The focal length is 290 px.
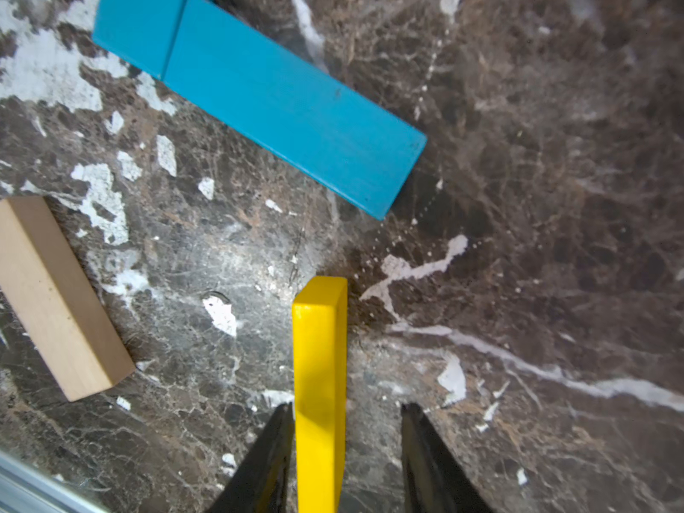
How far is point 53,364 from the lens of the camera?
140 millimetres

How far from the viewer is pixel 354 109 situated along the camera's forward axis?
0.303 ft

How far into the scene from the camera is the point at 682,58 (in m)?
0.09

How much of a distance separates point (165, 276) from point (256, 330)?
0.05m

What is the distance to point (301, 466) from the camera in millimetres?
110

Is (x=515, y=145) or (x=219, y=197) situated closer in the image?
(x=515, y=145)

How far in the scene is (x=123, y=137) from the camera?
0.407ft

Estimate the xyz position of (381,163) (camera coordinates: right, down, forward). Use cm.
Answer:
(1.3, -2.8, 9.5)

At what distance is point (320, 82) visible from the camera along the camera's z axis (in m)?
0.09

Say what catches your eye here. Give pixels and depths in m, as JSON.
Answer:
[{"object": "small yellow wooden bar", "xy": [319, 355], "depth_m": 0.097}, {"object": "teal blue bar", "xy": [293, 116], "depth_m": 0.096}]

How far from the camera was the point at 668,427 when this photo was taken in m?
0.11

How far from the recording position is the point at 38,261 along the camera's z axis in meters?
0.13

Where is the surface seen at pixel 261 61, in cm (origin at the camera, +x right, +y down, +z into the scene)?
(-2.6, -5.9, 9.4)

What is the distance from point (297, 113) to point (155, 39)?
0.05 meters

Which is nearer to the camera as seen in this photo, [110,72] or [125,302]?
[110,72]

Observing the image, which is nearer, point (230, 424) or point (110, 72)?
point (110, 72)

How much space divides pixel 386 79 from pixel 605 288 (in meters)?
0.11

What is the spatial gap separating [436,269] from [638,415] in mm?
99
